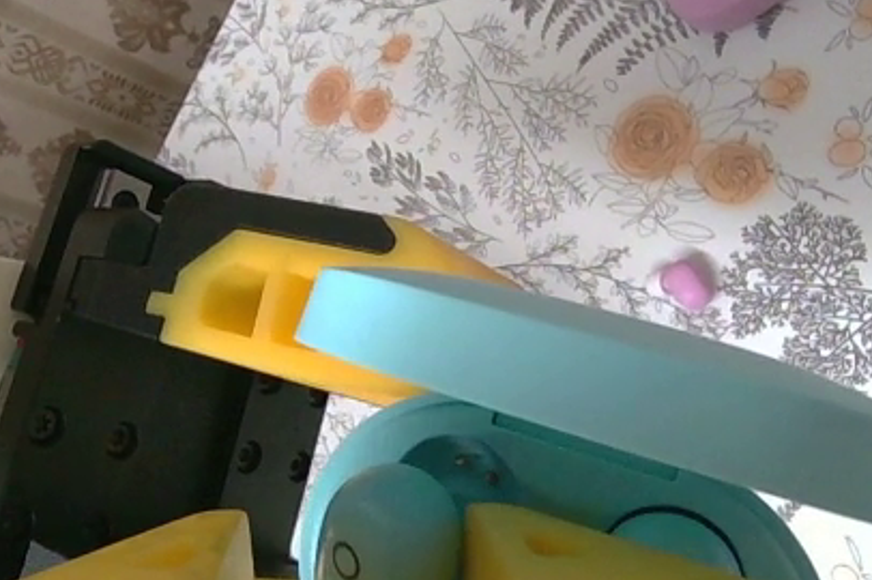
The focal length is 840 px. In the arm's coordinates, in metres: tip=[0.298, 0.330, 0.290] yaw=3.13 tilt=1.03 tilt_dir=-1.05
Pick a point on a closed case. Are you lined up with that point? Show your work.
Closed case: at (623, 383)
Spot straight below the gripper: (360, 546)
Gap right in the image ≈ 0.040 m
Gap up in the image ≈ 0.009 m
Image right, in the arm's axes = (cos(yaw), sin(yaw)) = (cos(3.13), sin(3.13)) = (-1.000, 0.012)
Image up, in the arm's axes = (-sin(yaw), cos(yaw)) = (-0.012, -1.000)
Move = gap right · image right + gap up · image up = 0.040 · (-1.000, 0.012) + 0.009 · (-0.012, -1.000) = (-0.040, -0.009) m
New position = tip + move = (0.298, 0.330) + (-0.040, -0.009) = (0.258, 0.321) m
Length of the move = √((-0.040)² + (-0.009)²) = 0.041 m
Lined up (within 0.02 m)? 0.041 ≥ 0.02, so no
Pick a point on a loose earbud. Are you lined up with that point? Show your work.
Loose earbud: at (688, 280)
Spot straight below the gripper: (360, 546)
Gap right in the image ≈ -0.039 m (measured in the arm's xy plane; from this camera angle, the point appears right of the landing spot)
Gap up in the image ≈ 0.107 m
Image right, in the arm's axes = (cos(yaw), sin(yaw)) = (cos(3.13), sin(3.13)) = (-1.000, 0.012)
Image up, in the arm's axes = (-sin(yaw), cos(yaw)) = (-0.012, -1.000)
Move = gap right · image right + gap up · image up = -0.039 · (-1.000, 0.012) + 0.107 · (-0.012, -1.000) = (0.038, -0.107) m
New position = tip + move = (0.298, 0.330) + (0.038, -0.107) = (0.336, 0.223) m
Length of the move = √(0.038² + (-0.107)²) = 0.114 m
Lined up (within 0.02 m)? 0.114 ≥ 0.02, so no
